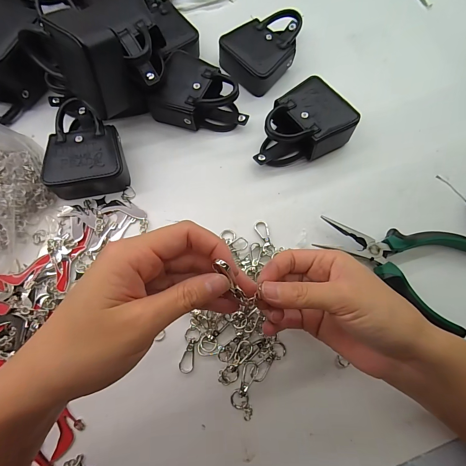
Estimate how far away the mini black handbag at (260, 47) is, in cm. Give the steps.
Endpoints: (257, 18), (257, 97)
True span ≈ 9.6 cm
Span in the image = 97 − 18 = 79 px
Focal length ≈ 290 px
Distance = focal length × true span / span in the image = 290 × 9.6 / 79 = 35.2 cm
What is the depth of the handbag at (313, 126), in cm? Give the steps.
Endpoints: (327, 83), (257, 163)
True span ≈ 11.5 cm
Span in the image = √((327 − 257)² + (163 − 83)²) = 106 px
Distance = focal length × true span / span in the image = 290 × 11.5 / 106 = 31.5 cm
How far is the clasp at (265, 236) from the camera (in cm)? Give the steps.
Endpoints: (259, 220), (272, 257)
True span ≈ 4.0 cm
Span in the image = √((272 − 259)² + (257 − 220)²) = 39 px
Distance = focal length × true span / span in the image = 290 × 4.0 / 39 = 29.7 cm
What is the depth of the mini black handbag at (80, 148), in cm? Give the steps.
Endpoints: (73, 97), (73, 199)
True span ≈ 10.9 cm
Span in the image = 199 − 97 = 102 px
Distance = focal length × true span / span in the image = 290 × 10.9 / 102 = 31.0 cm
